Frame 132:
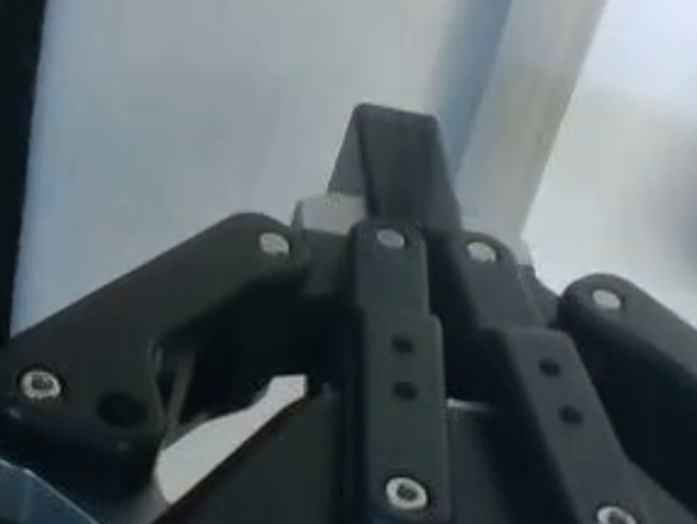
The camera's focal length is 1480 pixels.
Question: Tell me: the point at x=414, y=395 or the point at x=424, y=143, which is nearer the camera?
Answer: the point at x=414, y=395

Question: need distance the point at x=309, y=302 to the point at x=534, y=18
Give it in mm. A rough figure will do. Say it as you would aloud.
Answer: one hundred thirty-five millimetres

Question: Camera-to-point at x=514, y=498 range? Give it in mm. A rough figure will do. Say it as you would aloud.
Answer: one hundred forty-seven millimetres

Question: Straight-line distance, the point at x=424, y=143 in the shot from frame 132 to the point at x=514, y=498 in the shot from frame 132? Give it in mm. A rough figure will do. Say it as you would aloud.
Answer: ninety-four millimetres

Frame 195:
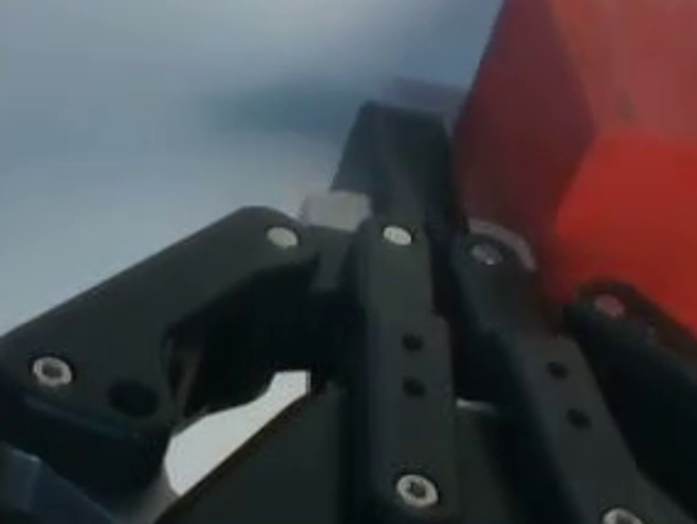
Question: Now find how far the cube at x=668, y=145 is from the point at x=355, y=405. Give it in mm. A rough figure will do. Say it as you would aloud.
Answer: sixty-four millimetres

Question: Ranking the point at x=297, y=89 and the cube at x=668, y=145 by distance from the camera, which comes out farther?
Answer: the point at x=297, y=89

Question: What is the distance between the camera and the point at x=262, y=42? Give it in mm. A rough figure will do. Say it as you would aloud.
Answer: two hundred seventy-seven millimetres

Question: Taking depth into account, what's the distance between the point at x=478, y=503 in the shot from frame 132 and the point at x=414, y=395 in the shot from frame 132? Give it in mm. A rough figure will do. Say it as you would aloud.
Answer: fourteen millimetres

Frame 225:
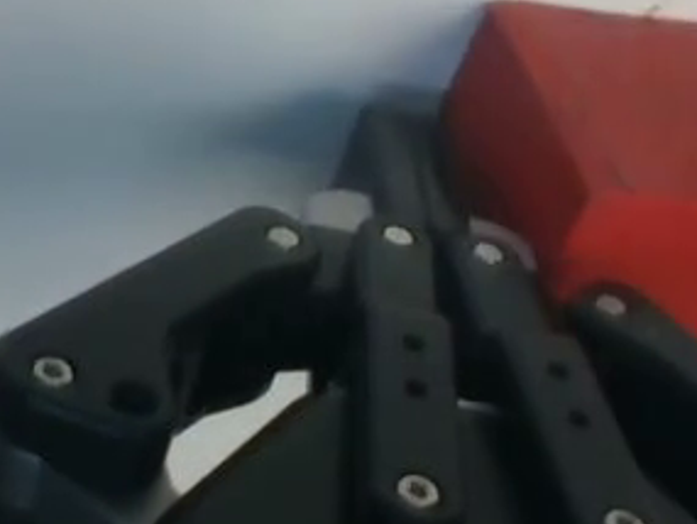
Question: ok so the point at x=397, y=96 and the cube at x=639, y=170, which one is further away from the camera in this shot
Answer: the point at x=397, y=96

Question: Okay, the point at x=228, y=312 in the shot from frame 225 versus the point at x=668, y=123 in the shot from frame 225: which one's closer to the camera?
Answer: the point at x=228, y=312 in the shot from frame 225

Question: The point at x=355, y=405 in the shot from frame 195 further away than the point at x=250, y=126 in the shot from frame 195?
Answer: no

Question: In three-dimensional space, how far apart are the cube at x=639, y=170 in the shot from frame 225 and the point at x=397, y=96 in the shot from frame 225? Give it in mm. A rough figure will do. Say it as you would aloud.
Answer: sixty-two millimetres

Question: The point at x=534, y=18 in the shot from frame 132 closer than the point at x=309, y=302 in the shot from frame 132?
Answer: no

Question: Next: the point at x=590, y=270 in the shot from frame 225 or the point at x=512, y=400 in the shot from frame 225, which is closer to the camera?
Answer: the point at x=512, y=400 in the shot from frame 225

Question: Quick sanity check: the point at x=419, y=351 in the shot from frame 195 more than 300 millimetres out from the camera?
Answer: no

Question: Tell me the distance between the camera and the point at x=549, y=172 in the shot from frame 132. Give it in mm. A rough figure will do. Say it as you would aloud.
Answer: three hundred twenty-six millimetres

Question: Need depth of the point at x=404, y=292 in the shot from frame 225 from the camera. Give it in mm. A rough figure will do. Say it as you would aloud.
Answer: one hundred eighty millimetres

